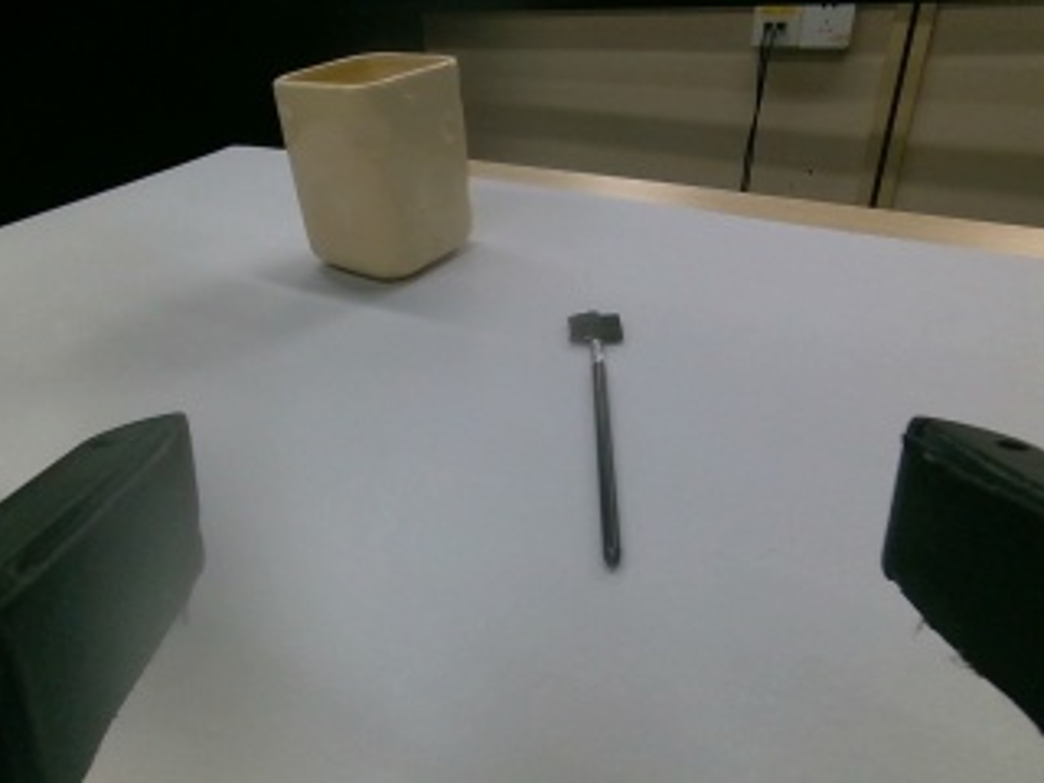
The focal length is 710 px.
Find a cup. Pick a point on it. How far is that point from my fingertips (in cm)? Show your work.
Where the fingertips would meet: pixel (531, 444), depth ≈ 11.2 cm
Cup: pixel (367, 106), depth ≈ 35.2 cm
Forward = object depth - fingertip depth = 35.2 - 11.2 = 24.0 cm
Right of the fingertips ≈ -6.2 cm
Down from the fingertips ≈ -15.1 cm
Straight-line distance = √(forward² + right² + down²) = √(24.0² + (-6.2)² + (-15.1)²) = 29.0 cm
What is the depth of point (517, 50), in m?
1.590
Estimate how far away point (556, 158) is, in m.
1.665
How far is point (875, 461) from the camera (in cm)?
25.0
